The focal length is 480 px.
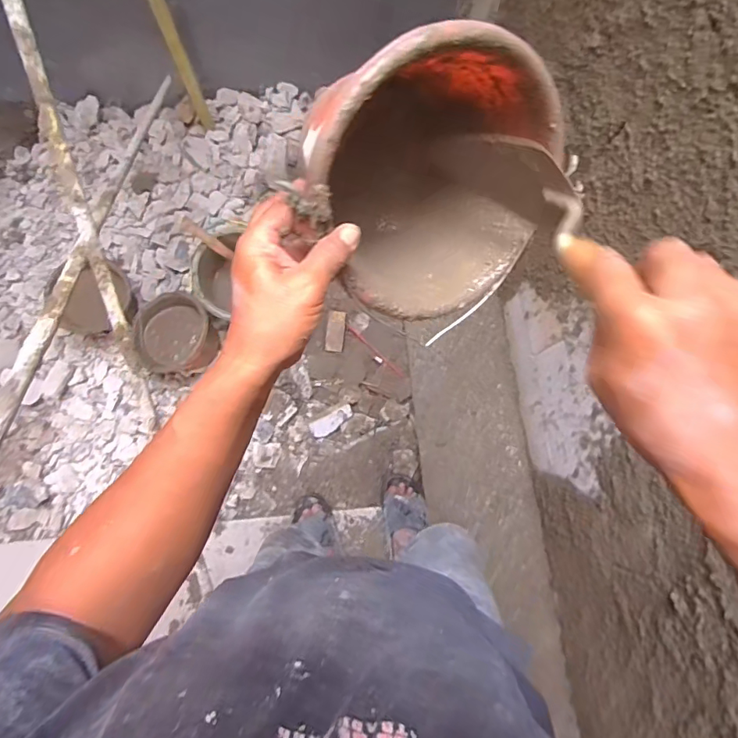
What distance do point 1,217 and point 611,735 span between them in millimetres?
2368

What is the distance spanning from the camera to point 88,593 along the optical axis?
12.84 inches

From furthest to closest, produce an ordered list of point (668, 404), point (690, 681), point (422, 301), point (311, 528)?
point (311, 528), point (690, 681), point (422, 301), point (668, 404)

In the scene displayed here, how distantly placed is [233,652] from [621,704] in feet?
3.76

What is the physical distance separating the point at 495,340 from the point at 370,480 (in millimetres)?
588

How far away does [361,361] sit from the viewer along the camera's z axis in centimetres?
159.0

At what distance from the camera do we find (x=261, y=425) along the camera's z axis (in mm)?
1548

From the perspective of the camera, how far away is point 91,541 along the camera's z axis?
13.23 inches

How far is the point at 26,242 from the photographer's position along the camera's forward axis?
1.56 metres

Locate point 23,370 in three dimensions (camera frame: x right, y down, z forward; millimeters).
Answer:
(-365, 0, 496)

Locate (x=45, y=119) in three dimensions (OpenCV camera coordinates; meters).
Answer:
(-0.432, -0.335, 0.601)

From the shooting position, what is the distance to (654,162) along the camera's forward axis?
765 millimetres

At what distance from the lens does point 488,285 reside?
48.1cm

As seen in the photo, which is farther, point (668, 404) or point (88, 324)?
point (88, 324)

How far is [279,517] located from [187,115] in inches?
56.51

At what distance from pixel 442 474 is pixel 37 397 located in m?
1.27

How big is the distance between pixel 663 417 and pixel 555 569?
1.26 meters

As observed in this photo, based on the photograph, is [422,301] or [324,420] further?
[324,420]

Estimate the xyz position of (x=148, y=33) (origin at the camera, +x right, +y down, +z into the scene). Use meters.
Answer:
(-0.793, -1.210, 1.601)

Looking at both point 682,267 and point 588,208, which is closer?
point 682,267

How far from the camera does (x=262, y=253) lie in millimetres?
340

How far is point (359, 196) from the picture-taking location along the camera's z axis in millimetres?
542

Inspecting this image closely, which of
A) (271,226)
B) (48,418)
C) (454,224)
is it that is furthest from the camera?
(48,418)
